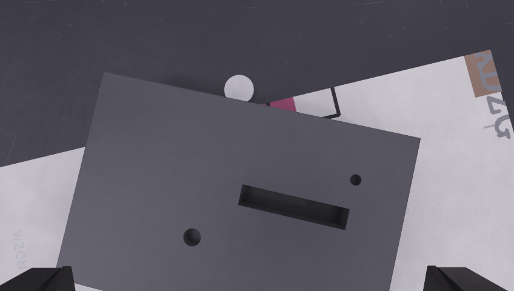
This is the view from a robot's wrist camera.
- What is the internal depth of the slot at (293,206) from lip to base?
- 0.8in
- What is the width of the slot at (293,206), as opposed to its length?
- 0.4in
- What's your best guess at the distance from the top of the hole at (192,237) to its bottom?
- 0.3in
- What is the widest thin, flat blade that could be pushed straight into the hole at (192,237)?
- 0.4in
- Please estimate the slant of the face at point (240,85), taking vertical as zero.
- 90°
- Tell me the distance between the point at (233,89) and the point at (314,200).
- 3.6in
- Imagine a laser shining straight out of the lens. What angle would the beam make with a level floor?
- 84°
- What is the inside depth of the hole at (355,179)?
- 0.3in
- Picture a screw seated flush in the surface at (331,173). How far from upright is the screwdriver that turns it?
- 0°
